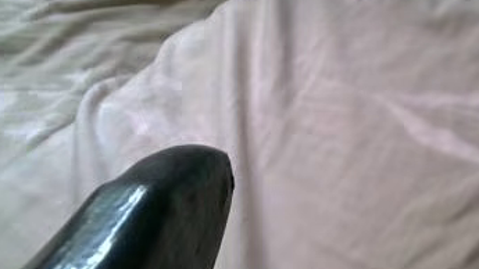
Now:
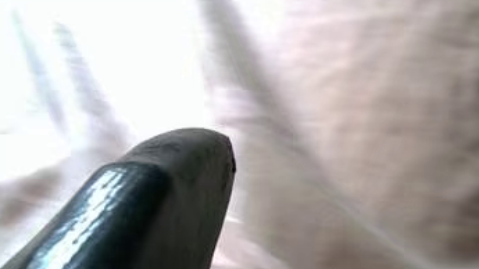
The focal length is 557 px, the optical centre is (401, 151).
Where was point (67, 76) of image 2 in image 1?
out of view
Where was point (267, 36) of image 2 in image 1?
out of view
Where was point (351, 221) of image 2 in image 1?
out of view
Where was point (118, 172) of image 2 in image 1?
on the gripper
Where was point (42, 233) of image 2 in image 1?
on the gripper
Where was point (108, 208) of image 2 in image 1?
on the gripper
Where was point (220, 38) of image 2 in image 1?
out of view
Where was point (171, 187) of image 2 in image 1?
on the gripper
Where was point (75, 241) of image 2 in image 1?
on the gripper
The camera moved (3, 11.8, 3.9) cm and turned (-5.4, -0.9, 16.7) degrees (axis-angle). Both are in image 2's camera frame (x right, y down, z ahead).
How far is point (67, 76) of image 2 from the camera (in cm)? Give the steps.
Same point in image 1: out of view, so can't triangulate
Depth by eye: about 24.6 cm
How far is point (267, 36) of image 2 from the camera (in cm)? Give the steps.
Same point in image 1: out of view, so can't triangulate
Depth by eye: about 23.2 cm
